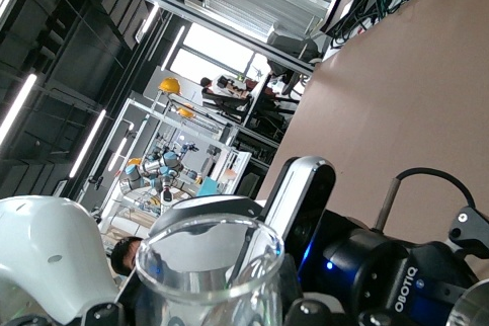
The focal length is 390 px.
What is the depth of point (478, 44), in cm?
49.9
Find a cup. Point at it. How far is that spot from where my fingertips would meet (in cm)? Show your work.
Where the fingertips would meet: at (217, 272), depth ~ 16.4 cm
Cup: at (208, 269), depth ~ 15.3 cm
Ahead = object depth - fingertip depth = 15.3 - 16.4 = -1.1 cm
Right of the fingertips ~ -0.3 cm
Down from the fingertips ~ -0.5 cm
Straight-line distance = sqrt(ahead**2 + right**2 + down**2) = sqrt((-1.1)**2 + (-0.3)**2 + (-0.5)**2) = 1.2 cm
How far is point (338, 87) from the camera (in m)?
1.047
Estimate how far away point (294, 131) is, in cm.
134.8
